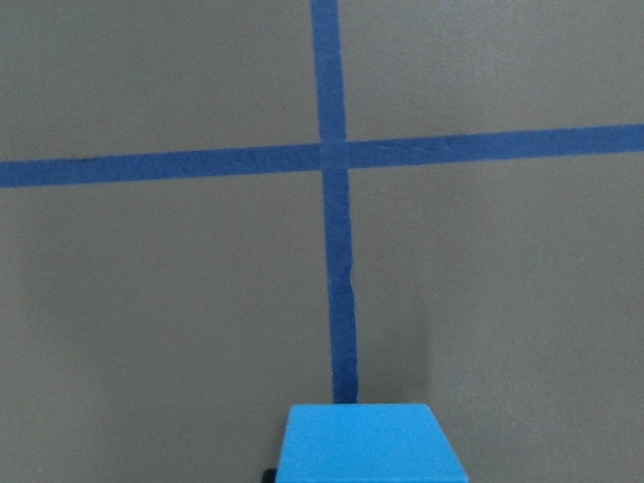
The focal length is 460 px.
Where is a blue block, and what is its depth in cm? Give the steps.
Pixel: (336, 443)
Edge pixels: (284, 443), (448, 443)
Span in pixels = 448 - 284 = 164 px
Real span ~ 4.8 cm
Distance from the camera = focal length * real span / span in pixels = 460 * 4.8 / 164 = 13.5 cm
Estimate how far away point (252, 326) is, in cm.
17.8
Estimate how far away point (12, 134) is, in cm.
17.7
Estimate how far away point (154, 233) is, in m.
0.18
